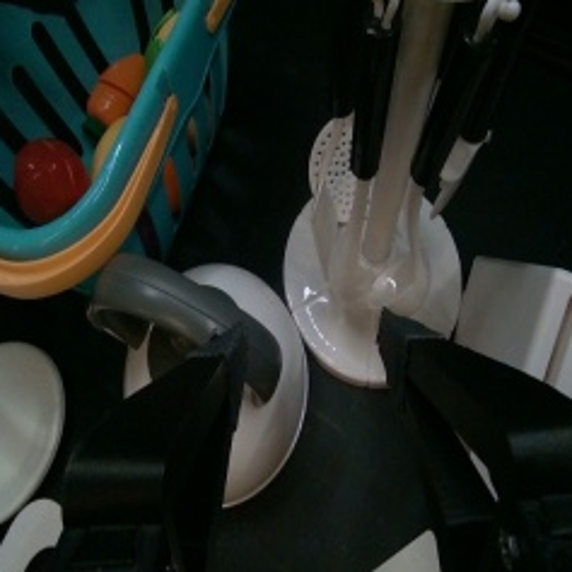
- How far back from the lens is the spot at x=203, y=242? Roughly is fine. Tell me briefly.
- Close to 32 cm.
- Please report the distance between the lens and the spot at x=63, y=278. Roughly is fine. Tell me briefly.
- I'd estimate 18 cm.
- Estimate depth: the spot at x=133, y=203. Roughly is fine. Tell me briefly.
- 20 cm from the camera.
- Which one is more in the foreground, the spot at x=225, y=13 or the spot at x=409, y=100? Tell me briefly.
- That would be the spot at x=409, y=100.
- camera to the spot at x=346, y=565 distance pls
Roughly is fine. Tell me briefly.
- 24 cm from the camera.
